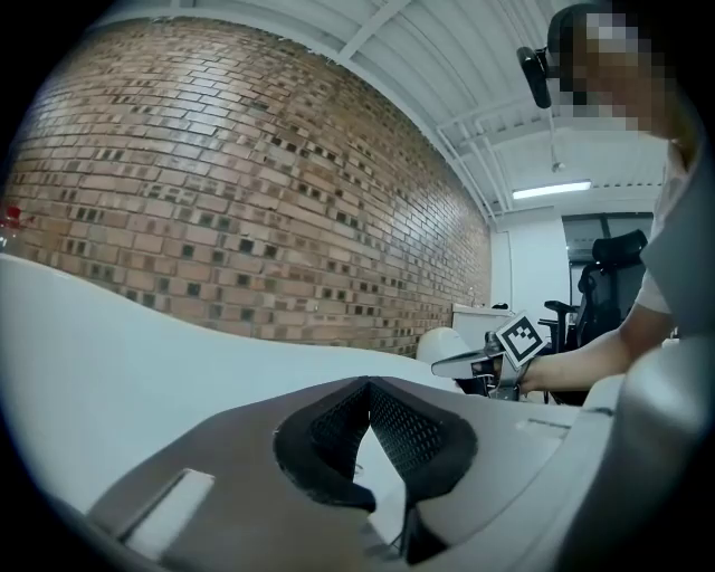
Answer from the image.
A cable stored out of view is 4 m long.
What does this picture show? A fisheye view from a gripper with black jaws over a white surface, with a brick wall to the left and a person, whose hand is near a square black-and-white marker, to the right.
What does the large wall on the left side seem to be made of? It seems to be made of bricks.
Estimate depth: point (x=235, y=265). About 50.5 centimetres from the camera.
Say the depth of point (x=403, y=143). Around 108.7 centimetres.
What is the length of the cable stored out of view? 4 m
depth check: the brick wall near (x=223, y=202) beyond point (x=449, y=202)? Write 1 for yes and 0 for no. 0
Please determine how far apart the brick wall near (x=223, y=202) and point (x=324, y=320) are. 60.5 centimetres or so.
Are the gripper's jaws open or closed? Closed at the tips
